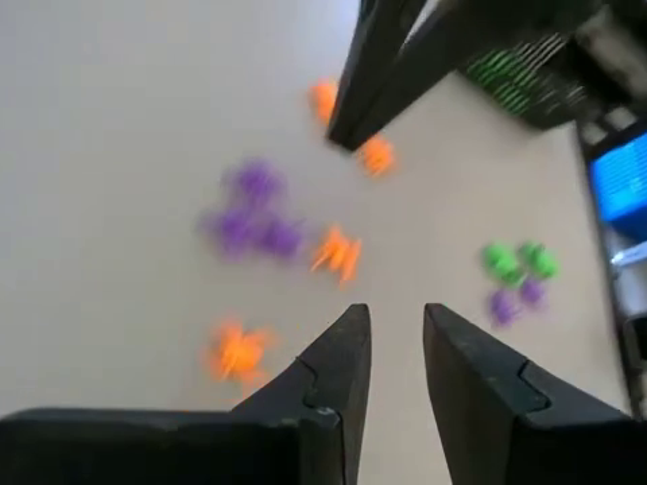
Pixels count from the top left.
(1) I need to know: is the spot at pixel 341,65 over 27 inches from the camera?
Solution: No.
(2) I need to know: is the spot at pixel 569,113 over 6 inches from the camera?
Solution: Yes.
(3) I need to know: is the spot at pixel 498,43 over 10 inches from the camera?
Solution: No.
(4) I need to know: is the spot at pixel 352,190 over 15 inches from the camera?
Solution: No.
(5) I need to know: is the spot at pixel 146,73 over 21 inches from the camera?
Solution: No.
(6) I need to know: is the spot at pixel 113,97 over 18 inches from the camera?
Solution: No.
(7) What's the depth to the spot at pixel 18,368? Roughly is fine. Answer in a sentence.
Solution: The spot at pixel 18,368 has a depth from the camera of 6 inches.
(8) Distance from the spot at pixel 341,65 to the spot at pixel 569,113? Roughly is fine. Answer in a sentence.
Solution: A string stretched from the spot at pixel 569,113 to the spot at pixel 341,65 would measure 9 inches.
